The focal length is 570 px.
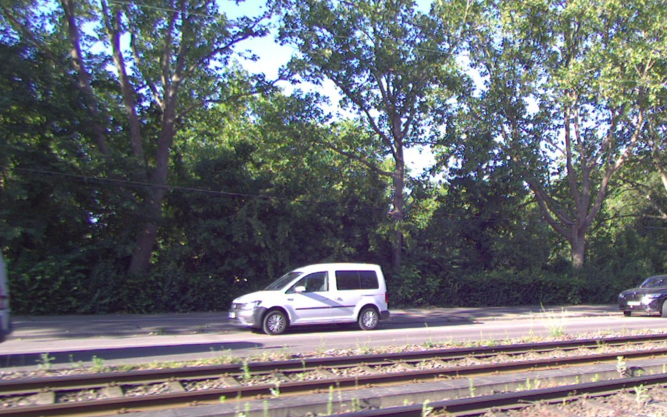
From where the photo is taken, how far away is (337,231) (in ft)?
73.6

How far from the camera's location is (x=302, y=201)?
2231 cm

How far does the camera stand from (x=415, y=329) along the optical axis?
14211 millimetres

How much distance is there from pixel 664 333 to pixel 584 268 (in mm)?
17492

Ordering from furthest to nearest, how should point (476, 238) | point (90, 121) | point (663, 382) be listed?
1. point (476, 238)
2. point (90, 121)
3. point (663, 382)

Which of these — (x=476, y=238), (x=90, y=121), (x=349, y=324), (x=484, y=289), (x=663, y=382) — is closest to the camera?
(x=663, y=382)

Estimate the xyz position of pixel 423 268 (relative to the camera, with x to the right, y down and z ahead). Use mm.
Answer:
(3767, 2386, 23179)

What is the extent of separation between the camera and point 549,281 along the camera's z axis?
1025 inches

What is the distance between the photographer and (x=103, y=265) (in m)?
18.4

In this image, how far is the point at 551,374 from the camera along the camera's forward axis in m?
6.77

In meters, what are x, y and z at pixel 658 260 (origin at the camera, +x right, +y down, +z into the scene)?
(19.24, 2.87, 31.45)

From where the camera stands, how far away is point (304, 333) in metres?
13.5

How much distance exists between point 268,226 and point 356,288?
667cm

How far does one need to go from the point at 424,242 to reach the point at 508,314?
200 inches

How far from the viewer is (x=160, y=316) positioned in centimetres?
1688

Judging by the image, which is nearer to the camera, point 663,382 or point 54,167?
point 663,382

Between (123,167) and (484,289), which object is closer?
(123,167)

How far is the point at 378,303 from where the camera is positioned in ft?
51.8

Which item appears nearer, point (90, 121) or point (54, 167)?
point (54, 167)

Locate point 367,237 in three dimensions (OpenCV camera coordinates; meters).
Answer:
(1.38, 1.08, 22.53)

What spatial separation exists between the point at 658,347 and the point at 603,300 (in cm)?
1945

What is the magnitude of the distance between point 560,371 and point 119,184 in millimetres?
14691

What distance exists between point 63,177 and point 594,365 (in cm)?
1577
